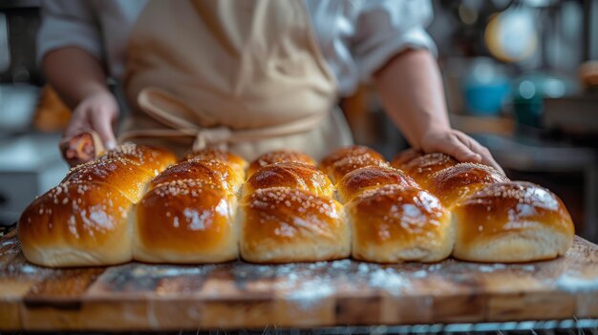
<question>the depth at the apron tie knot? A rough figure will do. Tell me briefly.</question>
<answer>Roughly 100 cm from the viewpoint.</answer>
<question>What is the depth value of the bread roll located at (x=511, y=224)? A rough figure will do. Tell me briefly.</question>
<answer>It's 72 cm away.</answer>
